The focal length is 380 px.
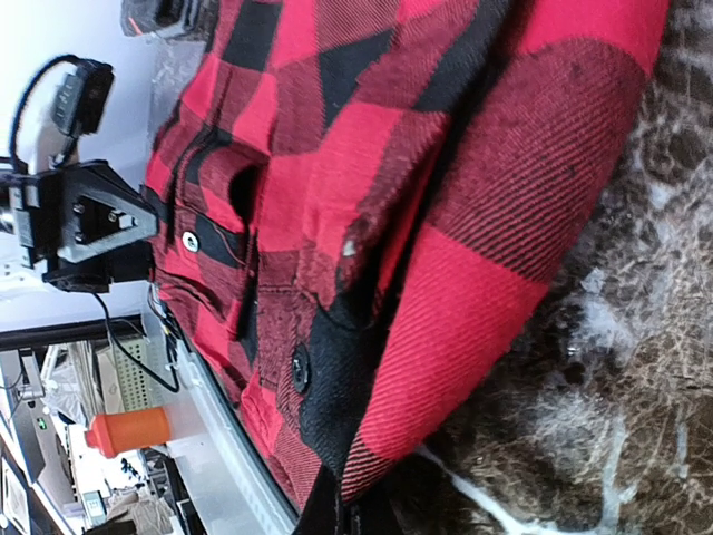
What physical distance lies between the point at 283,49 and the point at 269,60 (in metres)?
0.013

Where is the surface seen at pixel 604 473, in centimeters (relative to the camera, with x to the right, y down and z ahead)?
(6.5, 5.1, 7.1)

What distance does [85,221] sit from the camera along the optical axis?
0.734 feet

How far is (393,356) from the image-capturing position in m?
0.069

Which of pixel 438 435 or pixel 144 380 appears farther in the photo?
pixel 144 380

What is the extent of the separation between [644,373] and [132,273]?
523 mm

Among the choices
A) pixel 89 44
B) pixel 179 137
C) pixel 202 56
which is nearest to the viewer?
pixel 179 137

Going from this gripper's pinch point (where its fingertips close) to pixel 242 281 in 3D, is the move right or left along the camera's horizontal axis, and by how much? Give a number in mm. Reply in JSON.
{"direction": "left", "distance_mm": 52}

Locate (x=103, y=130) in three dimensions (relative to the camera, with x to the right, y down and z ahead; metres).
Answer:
(-0.415, -0.233, 0.531)

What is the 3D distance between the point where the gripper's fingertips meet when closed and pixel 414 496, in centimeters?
5.5

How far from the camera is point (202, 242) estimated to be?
20.4 cm

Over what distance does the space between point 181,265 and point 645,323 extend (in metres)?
0.245

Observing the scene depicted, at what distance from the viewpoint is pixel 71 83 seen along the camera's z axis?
18.5cm

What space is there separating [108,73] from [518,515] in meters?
0.322

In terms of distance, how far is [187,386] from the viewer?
1.328 ft

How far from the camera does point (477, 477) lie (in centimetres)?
10.3

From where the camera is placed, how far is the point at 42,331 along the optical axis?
1.957 feet

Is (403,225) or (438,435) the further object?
(438,435)

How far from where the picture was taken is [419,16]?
87mm

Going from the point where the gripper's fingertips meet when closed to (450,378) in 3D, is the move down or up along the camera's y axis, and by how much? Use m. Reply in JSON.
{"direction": "up", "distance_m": 0.032}

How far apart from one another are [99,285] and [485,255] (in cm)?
49.3

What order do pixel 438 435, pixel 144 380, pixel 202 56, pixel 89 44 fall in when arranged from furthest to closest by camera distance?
pixel 144 380, pixel 89 44, pixel 202 56, pixel 438 435

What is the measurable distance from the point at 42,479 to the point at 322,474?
14.044ft

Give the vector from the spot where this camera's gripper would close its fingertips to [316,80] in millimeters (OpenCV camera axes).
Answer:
(-11, -119, 32)

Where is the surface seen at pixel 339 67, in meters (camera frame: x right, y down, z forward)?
(-0.002, -0.067, 0.115)

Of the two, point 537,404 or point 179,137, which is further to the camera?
point 179,137

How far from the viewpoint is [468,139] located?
6.5 centimetres
